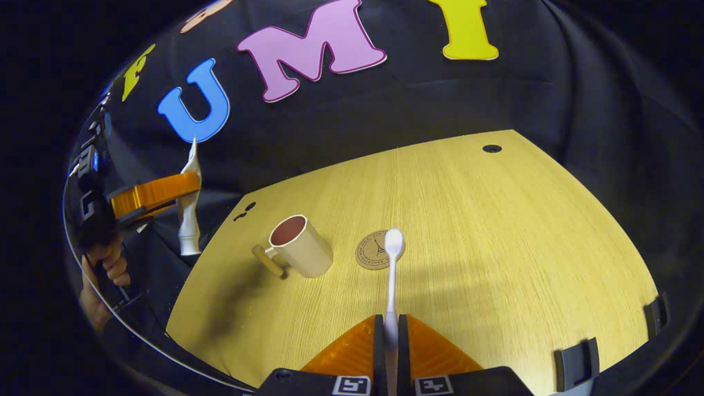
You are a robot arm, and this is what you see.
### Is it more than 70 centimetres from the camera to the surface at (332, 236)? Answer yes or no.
No.

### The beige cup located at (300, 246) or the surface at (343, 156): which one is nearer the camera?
The beige cup located at (300, 246).

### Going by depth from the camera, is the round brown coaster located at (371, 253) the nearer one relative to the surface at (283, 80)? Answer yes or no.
Yes.

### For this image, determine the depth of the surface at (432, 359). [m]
0.073 metres.

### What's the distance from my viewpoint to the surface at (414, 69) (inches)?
19.7 inches.

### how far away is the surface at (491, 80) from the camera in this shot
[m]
0.475 metres.

